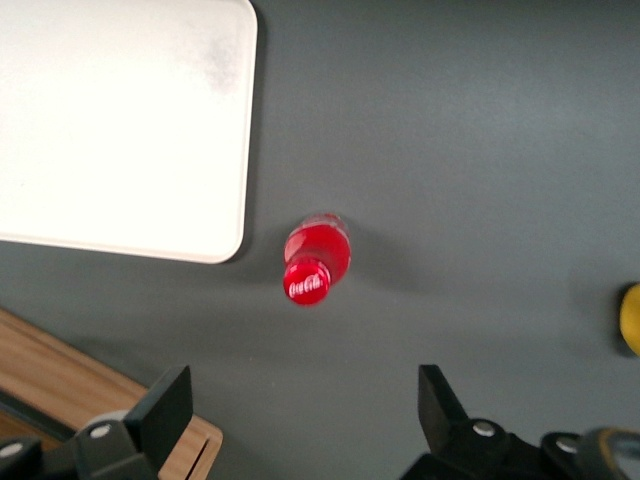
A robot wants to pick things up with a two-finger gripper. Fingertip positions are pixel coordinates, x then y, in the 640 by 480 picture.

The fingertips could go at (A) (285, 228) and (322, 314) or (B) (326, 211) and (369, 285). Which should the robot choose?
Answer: A

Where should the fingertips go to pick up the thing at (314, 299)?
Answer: [[275, 248], [350, 270]]

